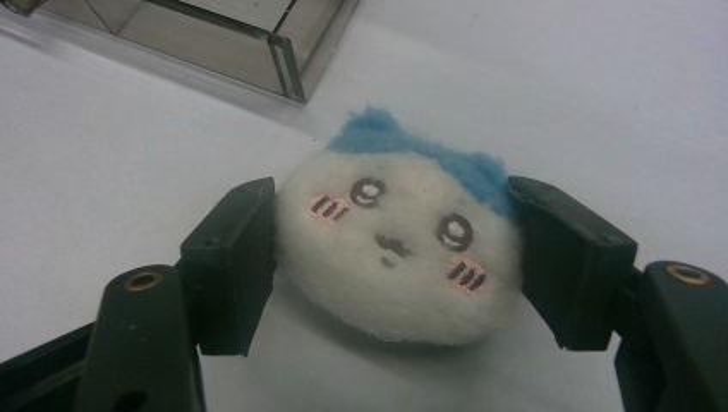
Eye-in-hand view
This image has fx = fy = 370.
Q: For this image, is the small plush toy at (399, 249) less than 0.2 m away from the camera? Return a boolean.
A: true
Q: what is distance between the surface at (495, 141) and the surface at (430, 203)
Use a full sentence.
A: Going straight from the surface at (495, 141) to the surface at (430, 203) covers 0.065 m.
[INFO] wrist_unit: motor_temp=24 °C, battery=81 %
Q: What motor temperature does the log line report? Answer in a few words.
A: 24 °C
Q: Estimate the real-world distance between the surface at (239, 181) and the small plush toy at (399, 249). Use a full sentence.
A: The vector from the surface at (239, 181) to the small plush toy at (399, 249) has a length of 0.068 m.
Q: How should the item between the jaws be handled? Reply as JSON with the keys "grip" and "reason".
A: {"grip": "gentle, from both sides", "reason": "it is soft and squashes easily"}
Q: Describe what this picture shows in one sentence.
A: A dark two-jawed gripper holds a white plush toy with blue tufts and an embroidered face over a pale surface, with part of a clear, smoky-toned container at the top left.
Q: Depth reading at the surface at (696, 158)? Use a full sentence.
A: The range from the camera to the surface at (696, 158) is 0.124 m.
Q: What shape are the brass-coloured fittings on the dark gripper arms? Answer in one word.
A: Round
